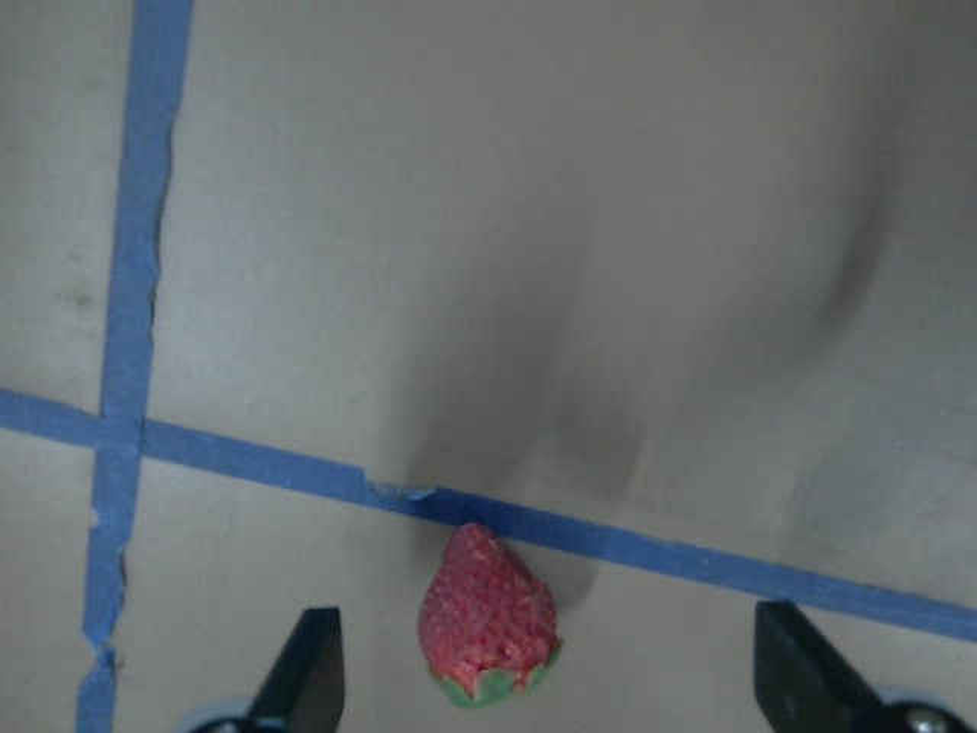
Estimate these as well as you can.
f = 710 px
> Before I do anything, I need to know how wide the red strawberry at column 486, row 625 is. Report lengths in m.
0.030 m or so.
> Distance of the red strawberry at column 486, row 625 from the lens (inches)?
I'd say 5.7 in.
